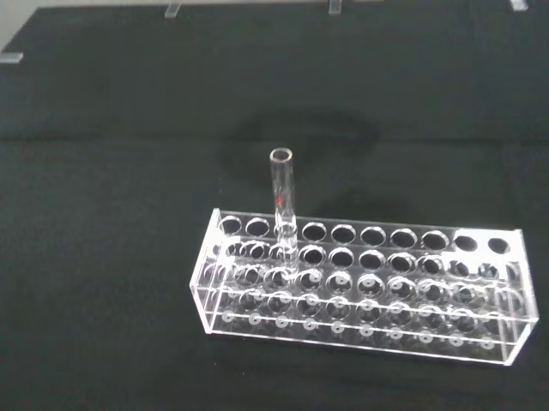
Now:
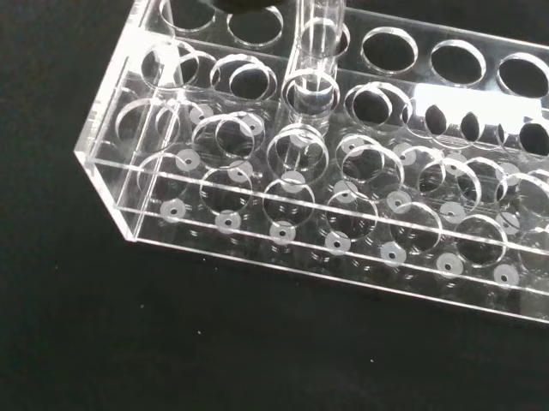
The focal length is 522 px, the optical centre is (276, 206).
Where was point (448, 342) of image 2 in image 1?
[368, 368]
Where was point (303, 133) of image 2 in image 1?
[285, 271]
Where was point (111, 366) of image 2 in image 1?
[203, 391]
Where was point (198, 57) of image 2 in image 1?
[235, 244]
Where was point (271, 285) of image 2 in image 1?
[278, 348]
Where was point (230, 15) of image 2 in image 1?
[247, 225]
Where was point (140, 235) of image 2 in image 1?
[213, 328]
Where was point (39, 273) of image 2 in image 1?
[167, 351]
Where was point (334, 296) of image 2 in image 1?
[310, 351]
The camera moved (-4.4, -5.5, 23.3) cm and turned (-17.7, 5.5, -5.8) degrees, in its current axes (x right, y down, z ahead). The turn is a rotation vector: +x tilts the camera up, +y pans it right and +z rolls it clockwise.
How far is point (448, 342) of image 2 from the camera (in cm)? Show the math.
Match in image 1: (368, 368)
Lens distortion: small
Corrected for the turn = (368, 368) rotated by (17.7, -5.5, 5.8) degrees = (306, 207)
Parallax in x = 306 − 448 = -142 px
Pixels from centre = 306 − 276 = 30 px
Depth = (focal length × move right − pixels from centre × move ahead) ÷ parallax = (522 × (-4.4) − 30 × 23.3) ÷ (-142) = (-2296.8 − 699) ÷ (-142) = -2995.8 ÷ (-142) = 21.1 cm
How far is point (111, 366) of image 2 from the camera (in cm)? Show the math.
Match in image 1: (203, 391)
Lens distortion: small
Corrected for the turn = (203, 391) rotated by (17.7, -5.5, 5.8) degrees = (147, 214)
Parallax in y = 214 − 366 = -152 px
Pixels from centre = 214 − 206 = 8 px
Depth = (focal length × move down − pixels from centre × move ahead) ÷ parallax = (522 × (-5.5) − 8 × 23.3) ÷ (-152) = (-2871 − 186.4) ÷ (-152) = -3057.4 ÷ (-152) = 20.1 cm
